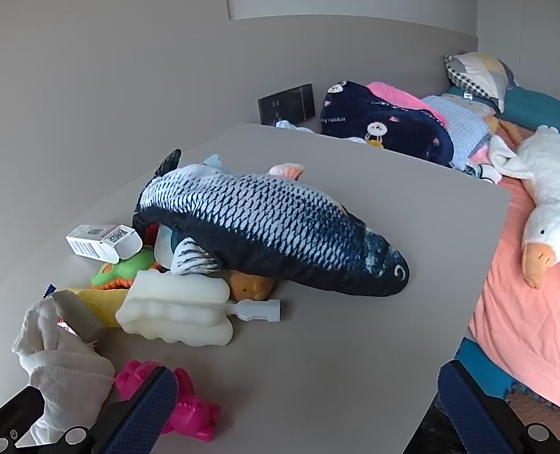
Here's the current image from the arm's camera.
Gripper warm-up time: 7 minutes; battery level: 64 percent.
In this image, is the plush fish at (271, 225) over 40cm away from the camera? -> no
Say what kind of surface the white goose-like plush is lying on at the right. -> A bed with pinkish-orange bedding
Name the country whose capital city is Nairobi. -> Kenya
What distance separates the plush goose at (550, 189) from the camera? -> 65.8cm from the camera.
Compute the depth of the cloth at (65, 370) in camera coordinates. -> Approximately 15.4cm.
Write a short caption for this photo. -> Toys piled on a grey table beside a bed
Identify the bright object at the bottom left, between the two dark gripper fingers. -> A pink toy
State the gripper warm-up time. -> The gripper warm-up time is 7 minutes.
